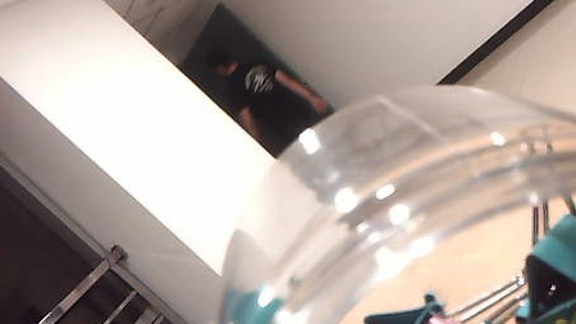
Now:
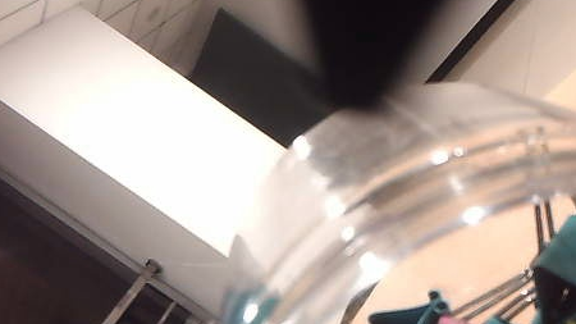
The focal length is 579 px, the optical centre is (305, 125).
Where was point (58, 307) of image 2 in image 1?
[15, 282]
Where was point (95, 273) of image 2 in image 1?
[58, 252]
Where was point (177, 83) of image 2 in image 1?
[168, 72]
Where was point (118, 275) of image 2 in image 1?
[81, 257]
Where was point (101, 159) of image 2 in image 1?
[81, 138]
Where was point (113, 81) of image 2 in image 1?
[104, 61]
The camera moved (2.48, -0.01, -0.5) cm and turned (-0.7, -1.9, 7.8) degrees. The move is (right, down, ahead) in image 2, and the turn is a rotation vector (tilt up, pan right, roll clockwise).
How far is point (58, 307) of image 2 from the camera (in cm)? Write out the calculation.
Same point in image 1: (15, 282)
Lens distortion: small
With the camera's turn undone = (15, 282) rotated by (0.7, 1.9, -7.8) degrees = (62, 308)
Parallax in x = 62 - 58 = 4 px, too small to triangulate
Depth ~ 293.0 cm
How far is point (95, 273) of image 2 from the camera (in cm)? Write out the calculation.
Same point in image 1: (58, 252)
Lens distortion: small
With the camera's turn undone = (58, 252) rotated by (0.7, 1.9, -7.8) degrees = (100, 274)
Parallax in x = 100 - 95 = 5 px, too small to triangulate
Depth ~ 310.3 cm
